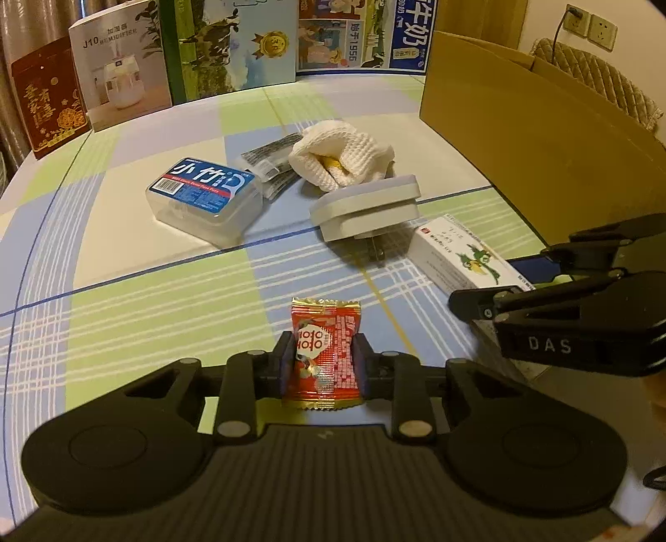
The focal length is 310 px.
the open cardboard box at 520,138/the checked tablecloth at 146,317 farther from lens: the open cardboard box
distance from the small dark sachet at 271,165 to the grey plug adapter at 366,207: 4.2 inches
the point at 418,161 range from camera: 12.0 inches
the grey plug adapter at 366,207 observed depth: 7.0 inches
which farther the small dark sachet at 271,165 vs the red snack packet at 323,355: the small dark sachet
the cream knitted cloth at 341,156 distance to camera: 9.0 inches
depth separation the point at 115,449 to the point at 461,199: 8.8 inches
